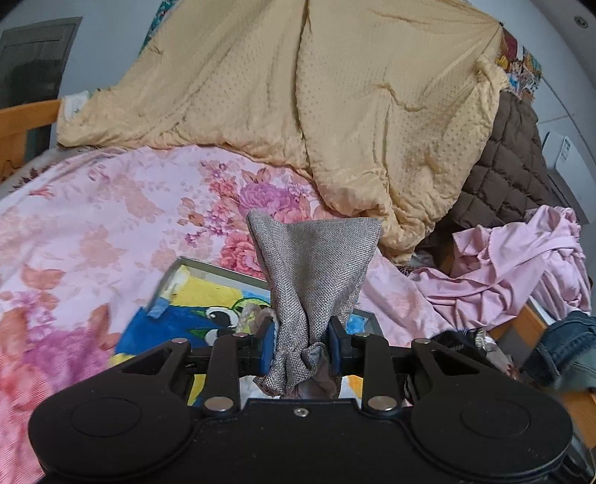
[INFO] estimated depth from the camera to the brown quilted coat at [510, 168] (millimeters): 592
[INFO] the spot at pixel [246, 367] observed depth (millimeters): 100
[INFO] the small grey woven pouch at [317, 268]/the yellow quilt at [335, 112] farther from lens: yellow quilt
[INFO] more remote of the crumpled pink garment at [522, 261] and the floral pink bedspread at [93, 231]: crumpled pink garment
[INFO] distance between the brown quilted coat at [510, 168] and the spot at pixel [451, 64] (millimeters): 510
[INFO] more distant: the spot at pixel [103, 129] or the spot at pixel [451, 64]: spot at pixel [451, 64]
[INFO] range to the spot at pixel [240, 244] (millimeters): 528
